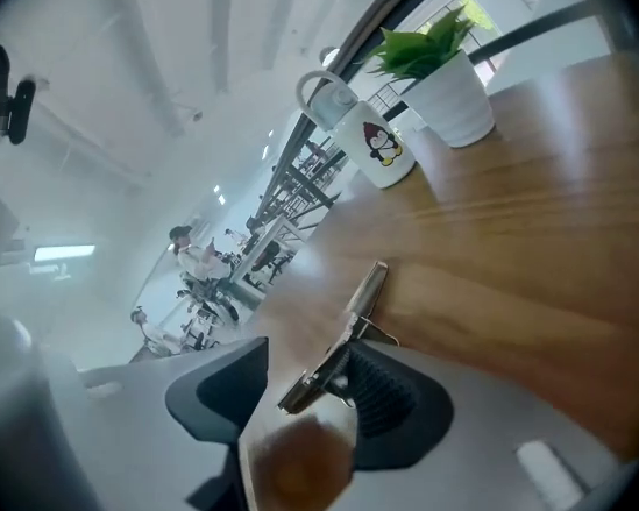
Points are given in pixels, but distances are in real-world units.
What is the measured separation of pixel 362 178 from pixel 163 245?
4307 mm

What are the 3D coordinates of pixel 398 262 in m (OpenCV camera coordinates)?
(0.076, 0.007, 0.162)

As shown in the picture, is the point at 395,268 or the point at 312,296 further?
the point at 312,296

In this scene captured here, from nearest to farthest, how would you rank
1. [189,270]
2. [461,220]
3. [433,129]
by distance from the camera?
[461,220] < [433,129] < [189,270]

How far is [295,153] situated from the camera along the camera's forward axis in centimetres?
87.4

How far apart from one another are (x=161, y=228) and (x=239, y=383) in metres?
4.35

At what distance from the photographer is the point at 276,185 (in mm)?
1433

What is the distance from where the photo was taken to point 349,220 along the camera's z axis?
314 mm

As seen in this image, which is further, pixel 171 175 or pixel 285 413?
pixel 171 175

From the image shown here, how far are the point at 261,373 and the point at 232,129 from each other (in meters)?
4.64

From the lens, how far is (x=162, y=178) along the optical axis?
2.59 meters

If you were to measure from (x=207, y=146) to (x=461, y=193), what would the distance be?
4.41m

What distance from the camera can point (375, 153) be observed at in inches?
9.23

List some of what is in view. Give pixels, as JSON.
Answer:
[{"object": "clip", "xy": [352, 335]}]

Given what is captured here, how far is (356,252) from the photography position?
0.23 metres

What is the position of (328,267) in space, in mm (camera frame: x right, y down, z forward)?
(14, 18, 266)

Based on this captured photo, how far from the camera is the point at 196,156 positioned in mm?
2888

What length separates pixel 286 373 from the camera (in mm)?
174
